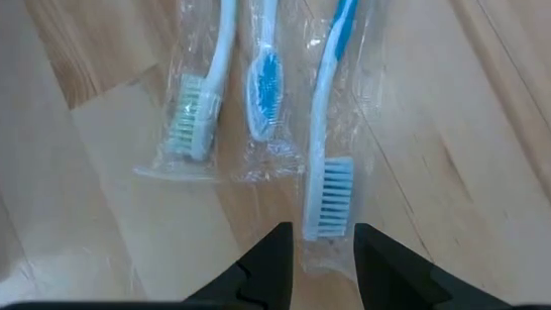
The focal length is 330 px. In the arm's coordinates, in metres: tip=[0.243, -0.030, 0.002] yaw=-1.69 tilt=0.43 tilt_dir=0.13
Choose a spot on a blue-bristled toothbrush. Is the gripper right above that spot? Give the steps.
Blue-bristled toothbrush: at (329, 180)
Where the gripper would land: (324, 231)
Error right in the picture ≈ 0.002 m
Error up in the picture ≈ 0.019 m
Picture right, in the arm's axes = (cos(yaw), sin(yaw)) = (cos(-1.69), sin(-1.69)) = (-0.119, -0.993)
Picture up, in the arm's axes = (-sin(yaw), cos(yaw)) = (0.993, -0.119)
Move = error right × picture right + error up × picture up = 0.002 × (-0.119, -0.993) + 0.019 × (0.993, -0.119) = (0.019, -0.004) m
Goal = tip + move = (0.243, -0.030) + (0.019, -0.004) = (0.262, -0.034) m
Distance to move = √(0.019² + (-0.004)²) = 0.019 m
Lined up (within 0.02 m)? 0.019 < 0.02, so yes
